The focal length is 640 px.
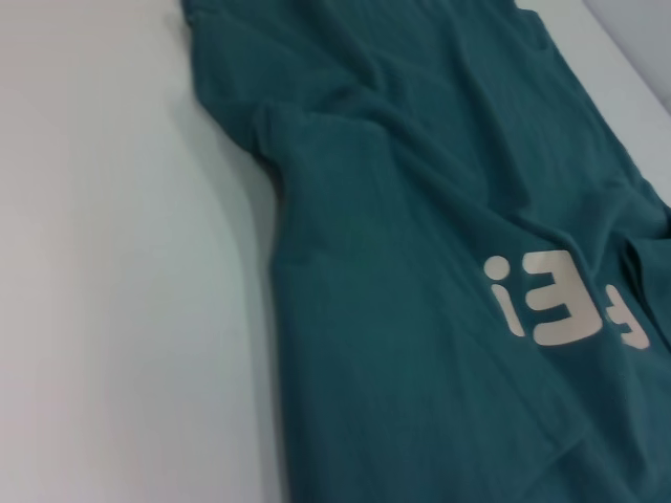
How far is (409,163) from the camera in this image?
14.41 inches

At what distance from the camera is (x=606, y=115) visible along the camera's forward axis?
71.6 cm

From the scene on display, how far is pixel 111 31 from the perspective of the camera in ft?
0.970

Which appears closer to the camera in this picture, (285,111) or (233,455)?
(233,455)

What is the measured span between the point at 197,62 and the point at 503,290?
0.661 ft

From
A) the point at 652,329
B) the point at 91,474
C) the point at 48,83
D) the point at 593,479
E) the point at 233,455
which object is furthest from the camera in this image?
the point at 652,329

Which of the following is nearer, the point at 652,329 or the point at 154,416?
the point at 154,416

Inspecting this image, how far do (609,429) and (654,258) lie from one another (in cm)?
18.9

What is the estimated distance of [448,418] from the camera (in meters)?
0.263

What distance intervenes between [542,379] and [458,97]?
24.3cm

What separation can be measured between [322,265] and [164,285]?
0.071 meters

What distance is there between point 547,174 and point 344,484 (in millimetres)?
350

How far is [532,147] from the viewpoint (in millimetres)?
510

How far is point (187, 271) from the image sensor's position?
239mm

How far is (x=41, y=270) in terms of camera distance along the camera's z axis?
20.5 cm

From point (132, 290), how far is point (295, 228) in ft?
0.258

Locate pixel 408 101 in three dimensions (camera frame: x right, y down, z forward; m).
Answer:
(0.053, -0.103, 0.426)

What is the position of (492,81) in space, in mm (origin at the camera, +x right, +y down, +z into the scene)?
(138, -149, 545)

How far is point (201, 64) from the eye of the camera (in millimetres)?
315

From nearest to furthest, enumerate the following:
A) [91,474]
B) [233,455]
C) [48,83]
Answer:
[91,474] → [233,455] → [48,83]

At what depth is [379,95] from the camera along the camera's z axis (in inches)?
15.22

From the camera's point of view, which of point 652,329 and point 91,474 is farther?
point 652,329

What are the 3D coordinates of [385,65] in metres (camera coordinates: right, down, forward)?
(0.038, -0.128, 0.430)
